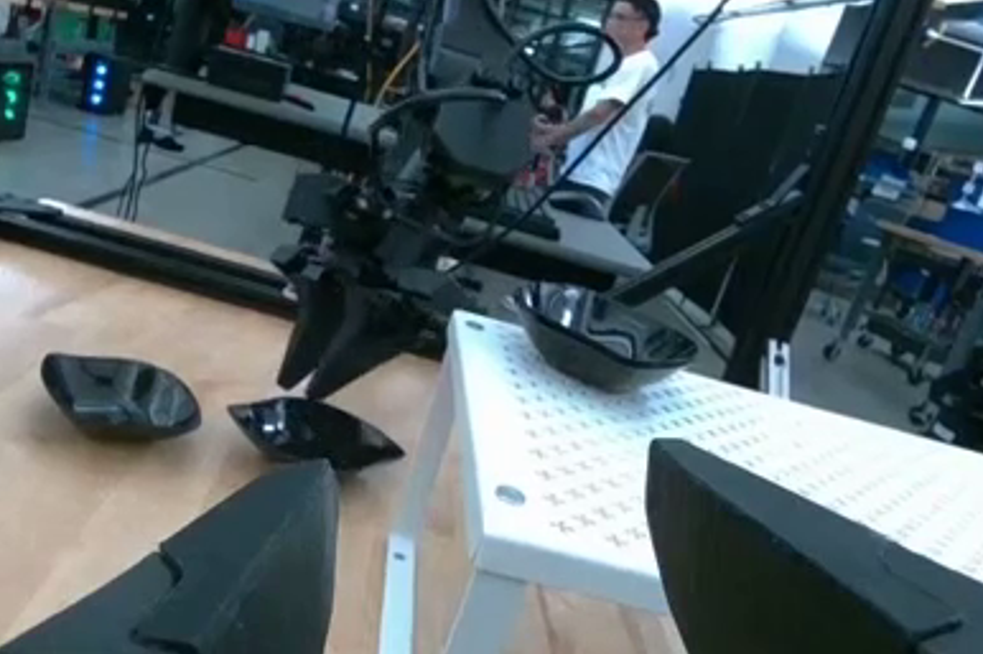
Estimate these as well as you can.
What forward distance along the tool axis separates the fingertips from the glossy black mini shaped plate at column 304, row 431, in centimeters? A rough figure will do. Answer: 35 centimeters.
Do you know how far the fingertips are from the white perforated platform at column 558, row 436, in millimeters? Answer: 194 millimeters.
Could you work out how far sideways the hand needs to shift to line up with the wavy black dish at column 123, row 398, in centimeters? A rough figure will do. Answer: Left: 18 centimeters.
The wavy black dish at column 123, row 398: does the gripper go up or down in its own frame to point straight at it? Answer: Down.
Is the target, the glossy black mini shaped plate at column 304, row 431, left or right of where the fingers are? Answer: Left.
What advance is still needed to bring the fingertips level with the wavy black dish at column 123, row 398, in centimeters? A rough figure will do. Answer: 33 centimeters.
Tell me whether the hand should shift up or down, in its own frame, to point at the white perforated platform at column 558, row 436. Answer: Down.
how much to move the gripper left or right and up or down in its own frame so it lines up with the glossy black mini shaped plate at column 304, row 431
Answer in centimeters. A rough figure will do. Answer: Left: 8 centimeters, down: 17 centimeters.
